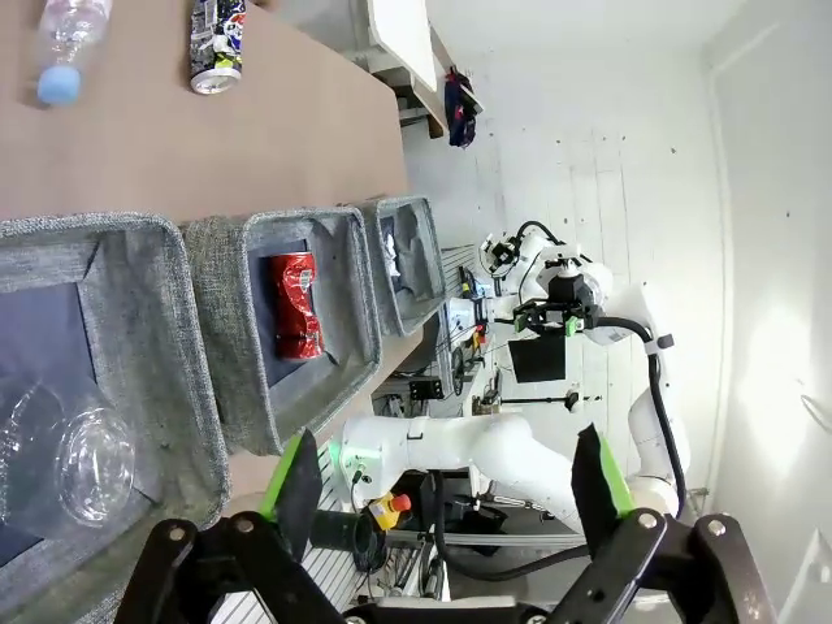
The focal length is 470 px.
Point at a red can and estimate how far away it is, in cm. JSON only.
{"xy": [294, 304], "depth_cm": 51.0}
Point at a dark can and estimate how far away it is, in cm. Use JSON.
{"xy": [217, 46], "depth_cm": 37.2}
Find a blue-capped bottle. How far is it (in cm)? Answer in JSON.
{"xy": [64, 38], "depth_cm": 20.7}
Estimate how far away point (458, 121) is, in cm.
247.1
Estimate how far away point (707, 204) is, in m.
3.013
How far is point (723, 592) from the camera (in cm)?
7.1
